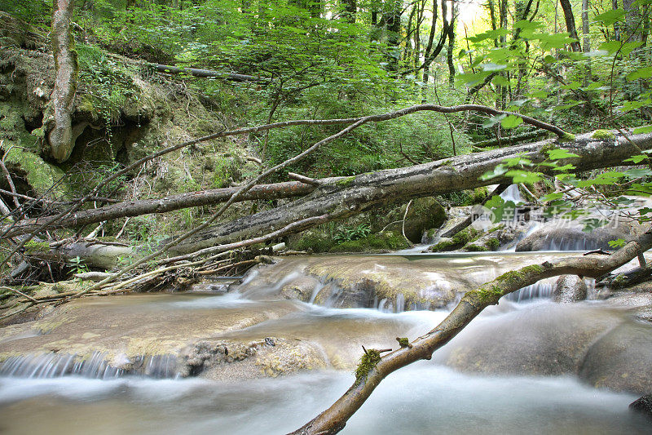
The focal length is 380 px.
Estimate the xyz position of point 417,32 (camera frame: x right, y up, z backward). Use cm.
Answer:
(363, 732, -1496)

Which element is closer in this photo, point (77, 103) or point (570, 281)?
point (570, 281)

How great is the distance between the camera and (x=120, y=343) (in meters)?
3.46

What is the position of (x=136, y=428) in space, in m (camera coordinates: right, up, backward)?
(-1.30, -1.45, -2.60)

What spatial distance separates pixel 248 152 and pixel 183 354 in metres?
7.25

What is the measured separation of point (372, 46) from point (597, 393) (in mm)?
7343

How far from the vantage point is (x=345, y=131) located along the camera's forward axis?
3.14 m

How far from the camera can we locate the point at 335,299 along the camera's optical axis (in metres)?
4.96

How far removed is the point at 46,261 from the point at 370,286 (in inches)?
209

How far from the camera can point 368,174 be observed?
4773 millimetres

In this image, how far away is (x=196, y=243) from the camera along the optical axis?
211 inches

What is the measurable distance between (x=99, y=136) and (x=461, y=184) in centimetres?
838

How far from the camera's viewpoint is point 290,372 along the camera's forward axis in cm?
318

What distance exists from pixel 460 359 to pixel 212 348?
7.14 ft

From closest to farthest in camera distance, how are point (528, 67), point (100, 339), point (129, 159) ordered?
point (528, 67)
point (100, 339)
point (129, 159)

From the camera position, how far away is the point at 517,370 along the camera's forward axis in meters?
2.99

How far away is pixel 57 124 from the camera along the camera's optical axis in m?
5.11

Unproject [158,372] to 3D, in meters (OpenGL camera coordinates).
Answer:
(-1.42, -1.31, -3.20)

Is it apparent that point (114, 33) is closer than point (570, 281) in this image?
No

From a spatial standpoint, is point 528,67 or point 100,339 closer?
point 528,67

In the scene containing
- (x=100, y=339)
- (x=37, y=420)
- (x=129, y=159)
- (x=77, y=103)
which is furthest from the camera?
(x=129, y=159)

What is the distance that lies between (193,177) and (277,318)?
19.5 ft

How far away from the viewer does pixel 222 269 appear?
740 centimetres
